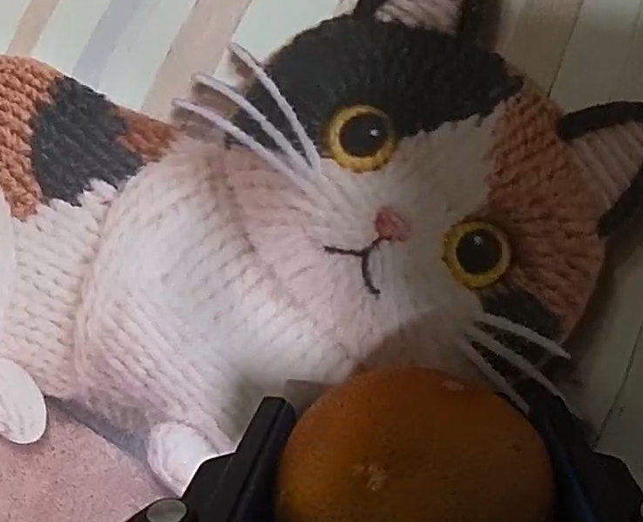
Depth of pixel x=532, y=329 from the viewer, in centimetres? approximately 12 cm
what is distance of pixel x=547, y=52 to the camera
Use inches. approximately 5 in
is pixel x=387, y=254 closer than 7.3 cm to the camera no
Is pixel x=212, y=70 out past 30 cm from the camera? no
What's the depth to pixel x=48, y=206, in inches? approximately 5 in
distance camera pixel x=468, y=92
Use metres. approximately 0.12 m
